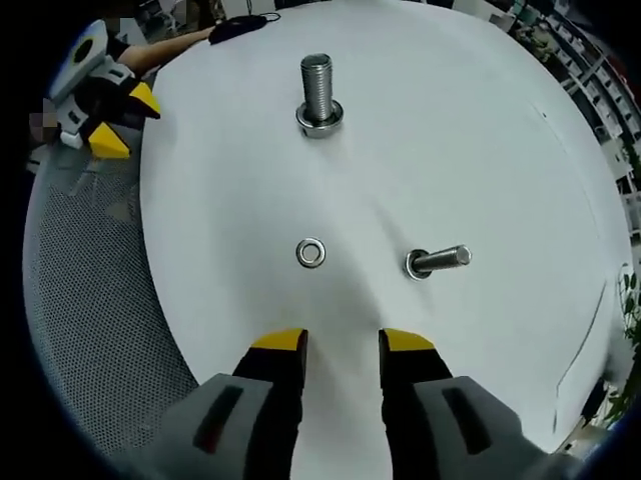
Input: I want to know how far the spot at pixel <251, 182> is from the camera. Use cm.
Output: roughly 15.2 centimetres
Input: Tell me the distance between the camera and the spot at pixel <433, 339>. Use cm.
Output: roughly 12.7 centimetres
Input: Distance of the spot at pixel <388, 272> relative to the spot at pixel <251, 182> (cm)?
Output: roughly 12.1 centimetres
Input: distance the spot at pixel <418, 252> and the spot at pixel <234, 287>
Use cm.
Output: roughly 12.9 centimetres
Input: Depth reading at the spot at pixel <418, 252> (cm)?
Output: roughly 13.2 centimetres
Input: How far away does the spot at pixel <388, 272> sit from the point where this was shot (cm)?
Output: roughly 13.7 centimetres
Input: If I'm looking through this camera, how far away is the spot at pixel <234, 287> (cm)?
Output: roughly 13.7 centimetres
